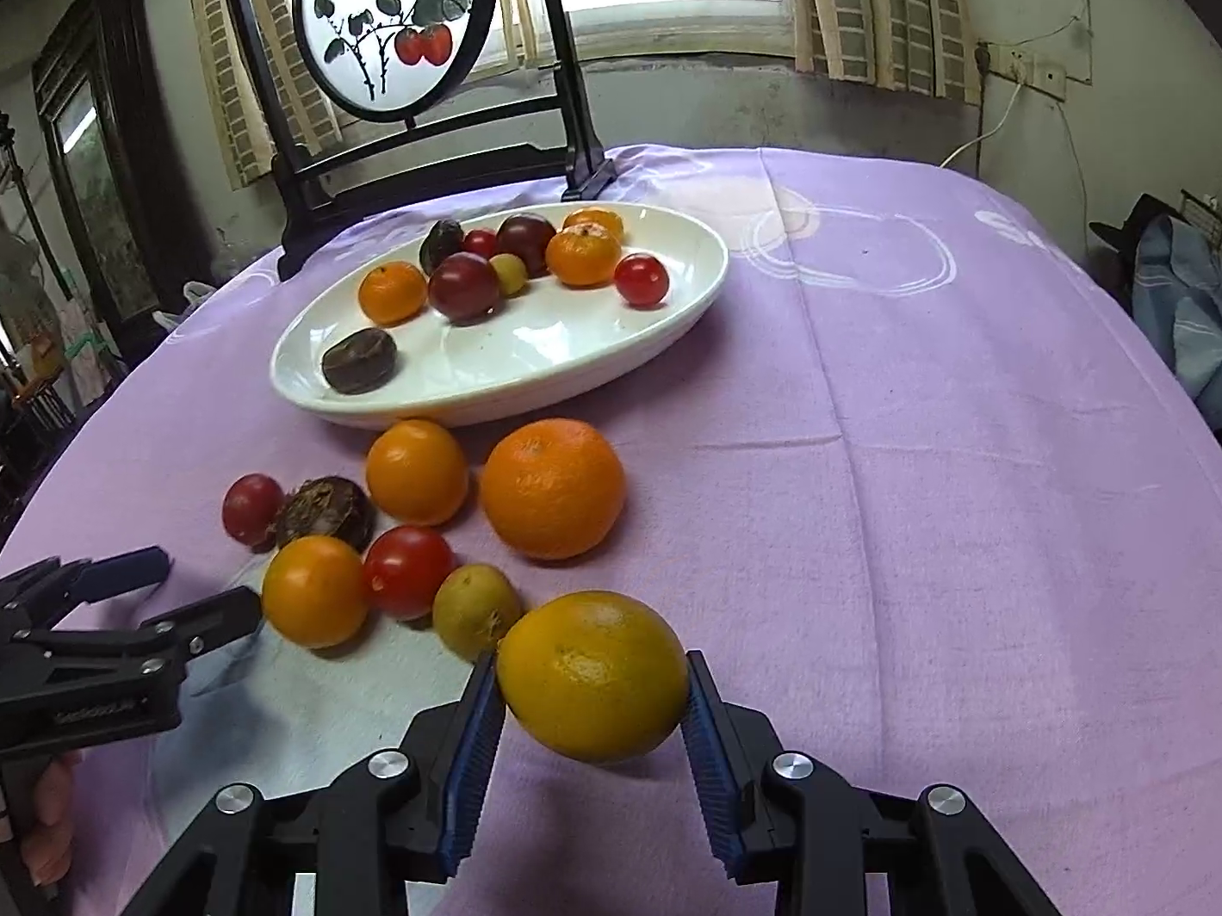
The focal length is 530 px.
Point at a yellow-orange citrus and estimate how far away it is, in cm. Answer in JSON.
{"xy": [592, 675], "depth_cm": 9.6}
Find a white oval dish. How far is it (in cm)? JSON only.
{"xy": [668, 324], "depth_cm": 19.1}
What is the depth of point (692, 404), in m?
0.214
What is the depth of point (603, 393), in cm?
22.6
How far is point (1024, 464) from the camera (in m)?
0.160
